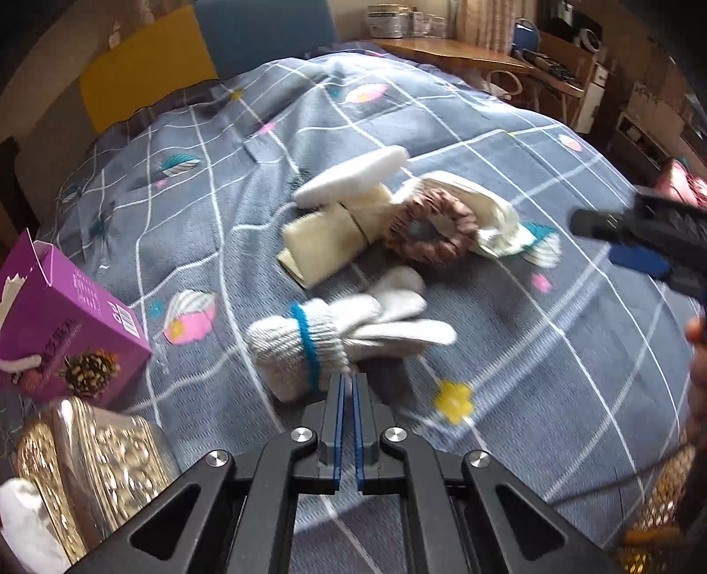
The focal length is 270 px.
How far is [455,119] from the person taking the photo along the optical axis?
28.4cm

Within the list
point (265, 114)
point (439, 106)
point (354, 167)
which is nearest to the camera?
point (354, 167)

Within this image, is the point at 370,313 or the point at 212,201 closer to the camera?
the point at 370,313

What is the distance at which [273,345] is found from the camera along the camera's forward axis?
14.3 centimetres

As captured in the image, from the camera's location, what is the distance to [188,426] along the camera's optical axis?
0.16m

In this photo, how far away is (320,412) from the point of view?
9.1 centimetres

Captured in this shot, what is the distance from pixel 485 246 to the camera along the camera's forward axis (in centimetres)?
17.0

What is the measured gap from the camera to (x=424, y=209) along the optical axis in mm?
176

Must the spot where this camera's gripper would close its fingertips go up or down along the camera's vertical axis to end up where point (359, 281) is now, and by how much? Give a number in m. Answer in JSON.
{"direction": "up", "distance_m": 0.054}

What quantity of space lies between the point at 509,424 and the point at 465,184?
178 millimetres

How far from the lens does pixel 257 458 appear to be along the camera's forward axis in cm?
6.9

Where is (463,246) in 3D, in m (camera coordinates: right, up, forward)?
(0.084, 0.045, 0.180)

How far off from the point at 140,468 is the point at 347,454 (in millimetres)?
128

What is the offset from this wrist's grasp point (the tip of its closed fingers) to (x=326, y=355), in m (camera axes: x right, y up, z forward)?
(-0.011, 0.009, 0.014)

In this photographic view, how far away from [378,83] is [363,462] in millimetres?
458

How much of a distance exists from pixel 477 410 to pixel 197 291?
9.08 inches

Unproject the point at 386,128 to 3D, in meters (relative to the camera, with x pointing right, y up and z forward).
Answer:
(0.049, 0.222, 0.280)

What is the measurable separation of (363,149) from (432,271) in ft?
0.56

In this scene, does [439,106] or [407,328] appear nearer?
[407,328]

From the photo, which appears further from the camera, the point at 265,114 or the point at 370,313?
the point at 265,114

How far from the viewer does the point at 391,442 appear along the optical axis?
0.237 ft

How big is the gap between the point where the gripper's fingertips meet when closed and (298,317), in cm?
4.3

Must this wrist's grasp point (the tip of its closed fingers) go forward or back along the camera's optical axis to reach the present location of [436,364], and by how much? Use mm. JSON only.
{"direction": "forward", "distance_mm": 37}

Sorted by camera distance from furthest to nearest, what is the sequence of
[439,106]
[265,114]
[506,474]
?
[265,114]
[439,106]
[506,474]

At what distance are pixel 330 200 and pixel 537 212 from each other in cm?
21.3

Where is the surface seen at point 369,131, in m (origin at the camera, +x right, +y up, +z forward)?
(0.027, 0.217, 0.281)

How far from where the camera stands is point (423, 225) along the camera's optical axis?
0.634 feet
